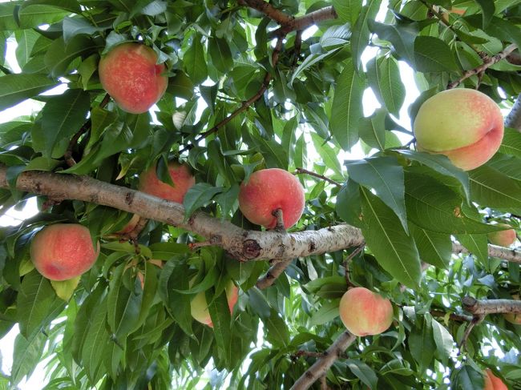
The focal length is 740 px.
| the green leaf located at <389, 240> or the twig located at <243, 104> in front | the green leaf |
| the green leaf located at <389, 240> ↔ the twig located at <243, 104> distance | 0.25 m |
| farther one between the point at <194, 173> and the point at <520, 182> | the point at <194, 173> |
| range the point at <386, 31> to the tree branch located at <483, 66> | 0.16 m |
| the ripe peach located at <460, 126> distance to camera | 0.66 m |
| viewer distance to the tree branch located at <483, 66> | 0.74 m |
